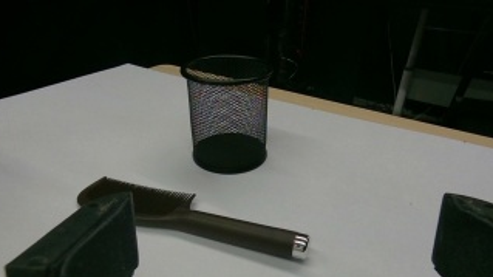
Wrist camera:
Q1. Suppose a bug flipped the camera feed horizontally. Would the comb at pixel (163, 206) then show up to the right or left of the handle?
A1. right

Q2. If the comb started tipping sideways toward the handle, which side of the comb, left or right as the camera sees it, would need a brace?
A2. right

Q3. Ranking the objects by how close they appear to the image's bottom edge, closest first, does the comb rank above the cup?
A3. yes

